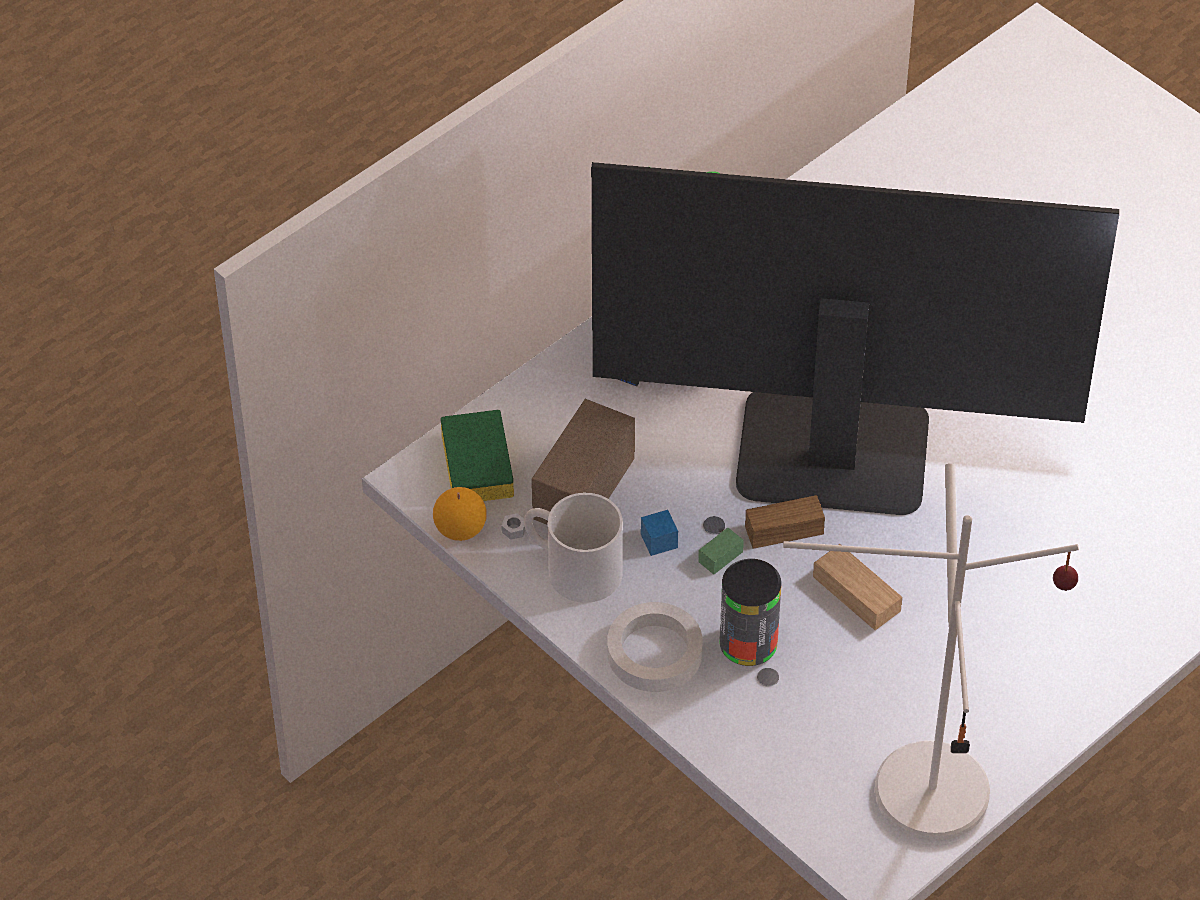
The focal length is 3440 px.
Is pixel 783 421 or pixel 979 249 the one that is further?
pixel 783 421

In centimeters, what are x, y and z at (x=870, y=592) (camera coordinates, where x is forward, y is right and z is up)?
(392.1, 30.8, -16.2)

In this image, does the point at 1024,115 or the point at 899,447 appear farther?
the point at 1024,115

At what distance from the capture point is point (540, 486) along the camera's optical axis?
3969 millimetres

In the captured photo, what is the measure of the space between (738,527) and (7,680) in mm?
1407

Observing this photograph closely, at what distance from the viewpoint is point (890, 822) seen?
3755 mm

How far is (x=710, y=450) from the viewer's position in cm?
409.1

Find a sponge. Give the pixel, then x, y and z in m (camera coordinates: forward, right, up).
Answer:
(478, 454), at (4.046, -0.143, -0.005)

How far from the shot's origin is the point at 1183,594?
12.977ft

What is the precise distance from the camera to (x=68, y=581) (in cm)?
507.2

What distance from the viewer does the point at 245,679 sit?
4.96 m

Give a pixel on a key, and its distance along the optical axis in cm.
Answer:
[960, 744], 345.2 cm

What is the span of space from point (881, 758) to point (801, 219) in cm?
60.3

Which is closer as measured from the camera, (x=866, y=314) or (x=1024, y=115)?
(x=866, y=314)

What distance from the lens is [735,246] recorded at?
3823 millimetres

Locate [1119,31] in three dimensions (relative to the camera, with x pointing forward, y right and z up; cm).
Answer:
(579.5, 87.5, 70.5)

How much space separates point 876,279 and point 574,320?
2.907 ft

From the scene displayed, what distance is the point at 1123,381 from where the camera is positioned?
163.67 inches

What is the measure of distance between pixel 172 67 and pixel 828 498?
2095 millimetres
